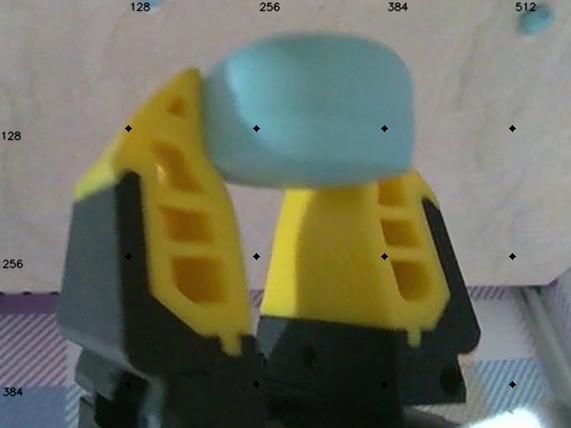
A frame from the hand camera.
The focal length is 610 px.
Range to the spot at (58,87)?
The spot at (58,87) sits 41.2 cm from the camera.

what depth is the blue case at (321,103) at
By my estimate, the blue case at (321,103) is 10.7 cm from the camera.

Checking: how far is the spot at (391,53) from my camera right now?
In camera coordinates, the spot at (391,53) has a depth of 11.6 cm.

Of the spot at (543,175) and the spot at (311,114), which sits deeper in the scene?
As for the spot at (543,175) and the spot at (311,114), the farther away is the spot at (543,175).

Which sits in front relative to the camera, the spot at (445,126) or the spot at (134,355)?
Comparing the spot at (445,126) with the spot at (134,355), the nearer to the camera is the spot at (134,355).

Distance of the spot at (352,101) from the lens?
The spot at (352,101) sits 10.9 cm from the camera.

